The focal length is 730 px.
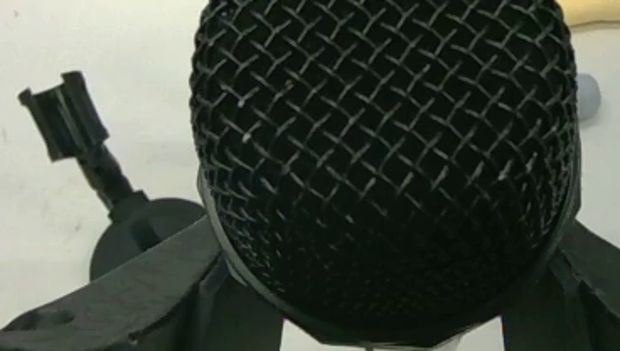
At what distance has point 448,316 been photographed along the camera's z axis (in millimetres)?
90

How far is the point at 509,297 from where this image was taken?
0.298 feet

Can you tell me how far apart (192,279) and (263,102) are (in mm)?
23

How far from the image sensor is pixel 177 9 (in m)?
0.804

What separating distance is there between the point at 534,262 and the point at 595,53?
70.6cm

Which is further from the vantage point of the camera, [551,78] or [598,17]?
[598,17]

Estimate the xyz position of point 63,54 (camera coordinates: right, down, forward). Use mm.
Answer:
(-251, -126, 781)

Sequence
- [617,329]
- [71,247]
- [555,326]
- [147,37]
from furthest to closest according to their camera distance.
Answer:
[147,37] > [71,247] > [555,326] > [617,329]

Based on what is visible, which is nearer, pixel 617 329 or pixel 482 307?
pixel 617 329

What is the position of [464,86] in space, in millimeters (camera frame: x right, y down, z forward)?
(18, -10, 83)

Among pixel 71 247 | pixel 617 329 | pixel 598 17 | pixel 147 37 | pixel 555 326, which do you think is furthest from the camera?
pixel 147 37

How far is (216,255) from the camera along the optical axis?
0.100m

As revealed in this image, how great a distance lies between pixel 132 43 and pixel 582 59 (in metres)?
0.470

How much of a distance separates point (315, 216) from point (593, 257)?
37 mm

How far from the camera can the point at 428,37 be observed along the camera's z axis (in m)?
0.084

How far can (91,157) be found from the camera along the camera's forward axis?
0.485 meters

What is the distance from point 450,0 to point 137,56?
28.38 inches

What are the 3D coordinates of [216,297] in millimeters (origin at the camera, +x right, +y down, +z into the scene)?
(-11, 14, 91)

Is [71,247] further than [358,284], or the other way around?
[71,247]

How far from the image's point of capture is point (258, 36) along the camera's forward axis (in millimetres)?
87

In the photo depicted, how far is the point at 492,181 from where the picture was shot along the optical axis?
82mm

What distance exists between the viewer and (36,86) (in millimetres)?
762

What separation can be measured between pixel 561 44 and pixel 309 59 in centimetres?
3.1
